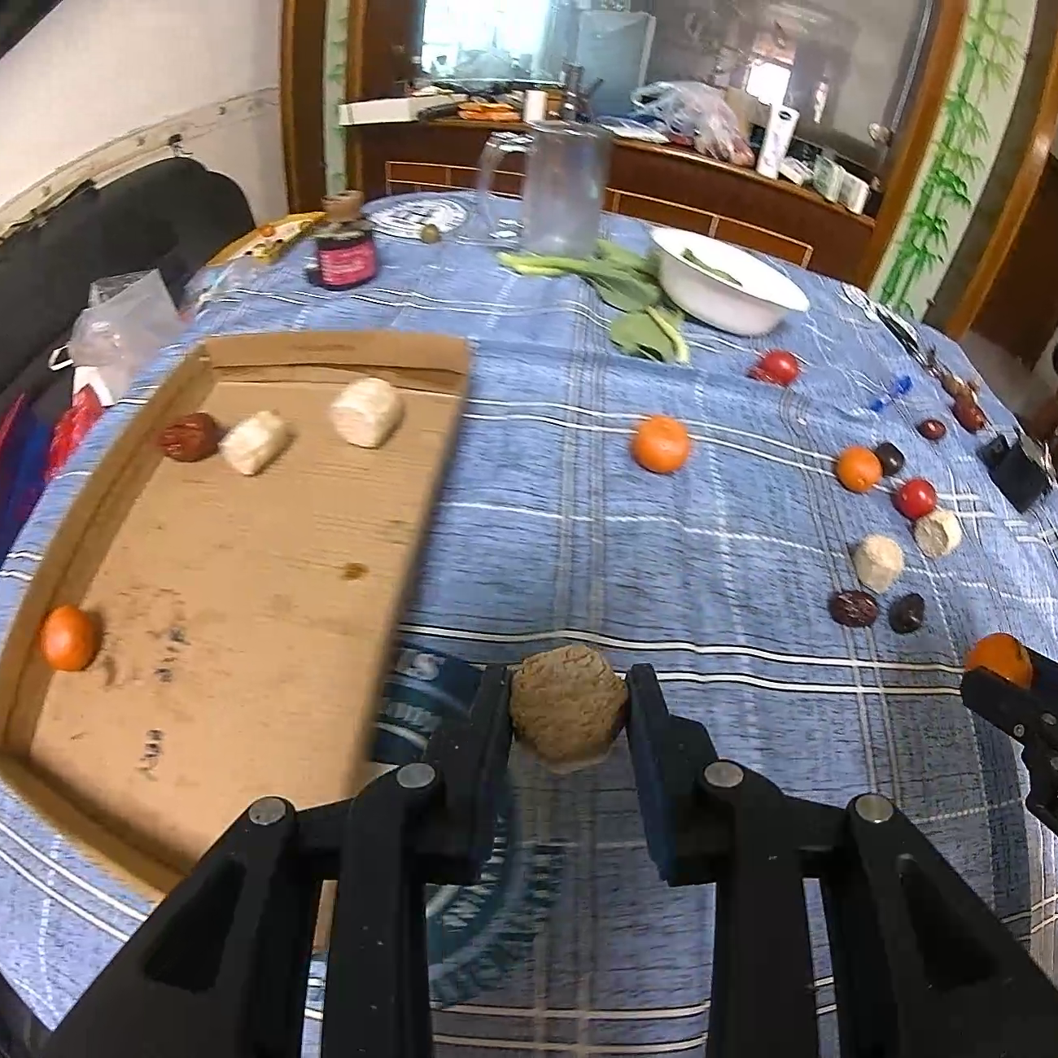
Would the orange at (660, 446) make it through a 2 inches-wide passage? yes
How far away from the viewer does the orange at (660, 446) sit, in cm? 26.1 centimetres
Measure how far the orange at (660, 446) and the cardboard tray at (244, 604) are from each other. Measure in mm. 223 millimetres
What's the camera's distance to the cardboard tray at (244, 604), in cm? 19.2 centimetres
